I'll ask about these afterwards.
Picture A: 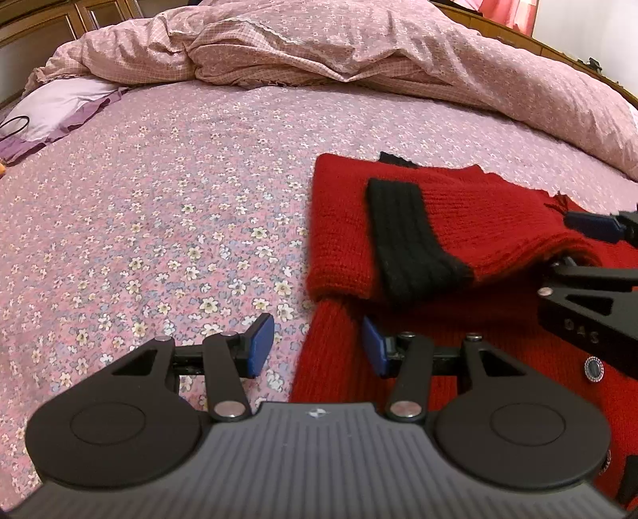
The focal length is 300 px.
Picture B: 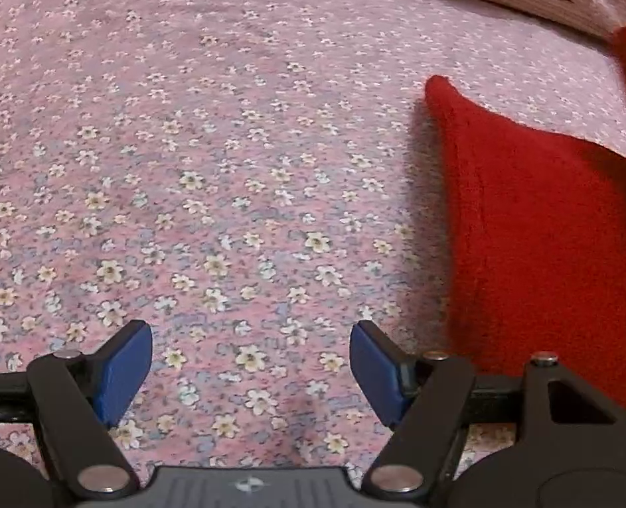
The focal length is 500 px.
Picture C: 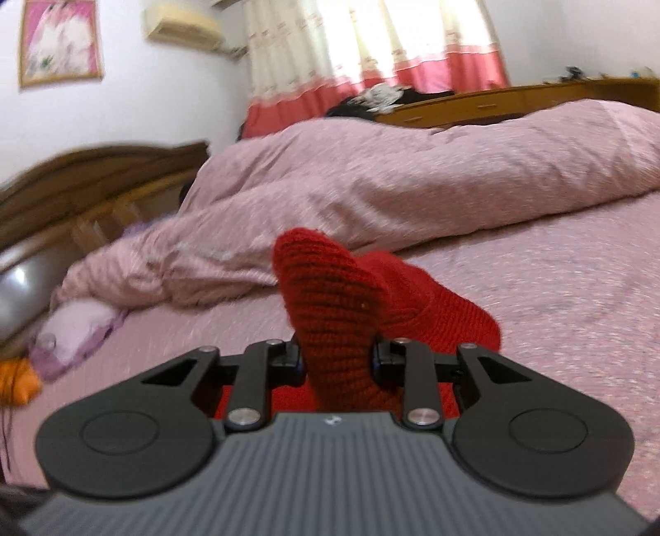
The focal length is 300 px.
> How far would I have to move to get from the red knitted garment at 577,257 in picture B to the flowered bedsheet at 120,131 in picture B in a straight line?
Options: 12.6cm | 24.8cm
24.8cm
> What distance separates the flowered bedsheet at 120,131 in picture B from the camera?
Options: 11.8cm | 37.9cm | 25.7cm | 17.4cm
25.7cm
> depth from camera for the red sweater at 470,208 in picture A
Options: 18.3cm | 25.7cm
18.3cm
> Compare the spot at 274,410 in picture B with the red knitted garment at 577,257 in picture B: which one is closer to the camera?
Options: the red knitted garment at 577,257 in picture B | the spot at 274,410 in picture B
the spot at 274,410 in picture B
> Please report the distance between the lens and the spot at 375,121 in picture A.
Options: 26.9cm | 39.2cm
39.2cm
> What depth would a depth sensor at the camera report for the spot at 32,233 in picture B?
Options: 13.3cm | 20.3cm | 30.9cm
20.3cm
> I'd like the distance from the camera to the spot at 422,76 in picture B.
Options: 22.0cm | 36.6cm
36.6cm
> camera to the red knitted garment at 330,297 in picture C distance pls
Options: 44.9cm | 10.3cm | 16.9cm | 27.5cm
10.3cm
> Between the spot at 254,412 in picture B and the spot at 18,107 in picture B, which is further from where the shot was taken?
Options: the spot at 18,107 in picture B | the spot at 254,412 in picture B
the spot at 18,107 in picture B
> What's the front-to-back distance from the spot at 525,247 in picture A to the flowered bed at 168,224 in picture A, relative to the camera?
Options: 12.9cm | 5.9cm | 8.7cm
8.7cm
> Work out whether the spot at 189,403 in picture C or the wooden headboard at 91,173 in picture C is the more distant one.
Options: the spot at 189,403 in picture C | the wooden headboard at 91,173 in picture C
the wooden headboard at 91,173 in picture C
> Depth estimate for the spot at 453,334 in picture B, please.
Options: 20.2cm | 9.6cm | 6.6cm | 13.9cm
20.2cm
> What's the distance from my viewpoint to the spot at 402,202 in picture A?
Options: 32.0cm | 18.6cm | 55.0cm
18.6cm
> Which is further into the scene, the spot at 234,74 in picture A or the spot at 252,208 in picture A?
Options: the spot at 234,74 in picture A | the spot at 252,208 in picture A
the spot at 234,74 in picture A
